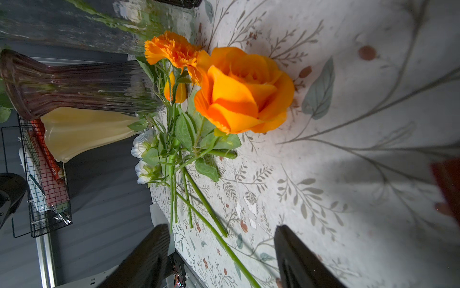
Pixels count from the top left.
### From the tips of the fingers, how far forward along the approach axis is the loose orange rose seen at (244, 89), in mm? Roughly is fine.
About 34 mm.

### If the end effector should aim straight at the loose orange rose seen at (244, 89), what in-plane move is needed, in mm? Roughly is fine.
Right: 11 mm, up: 71 mm.

